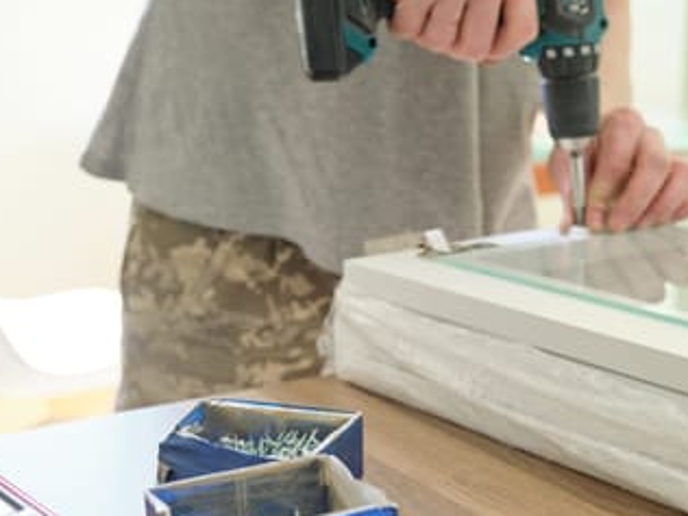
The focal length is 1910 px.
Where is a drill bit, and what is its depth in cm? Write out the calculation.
Position in the image: (578, 177)
Edge pixels: (575, 140), (580, 225)
Size in the image = √((580 - 575)² + (225 - 140)²) = 85 px
Real size ≈ 5.3 cm
Depth = focal length × real size / size in the image = 1910 × 5.3 / 85 = 119.1 cm
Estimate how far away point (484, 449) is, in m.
0.986
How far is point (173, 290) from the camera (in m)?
1.304
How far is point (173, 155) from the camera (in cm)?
128.8
